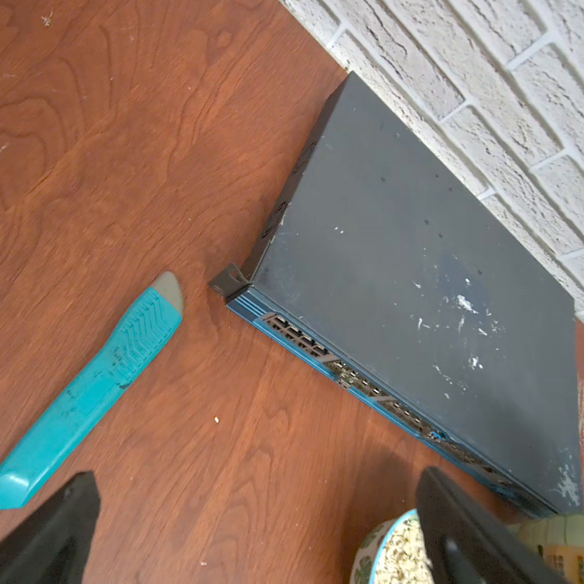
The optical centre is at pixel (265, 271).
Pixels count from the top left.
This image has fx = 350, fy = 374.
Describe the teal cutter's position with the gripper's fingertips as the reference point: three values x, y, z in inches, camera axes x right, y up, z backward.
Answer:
(-3.0, 1.0, -5.7)
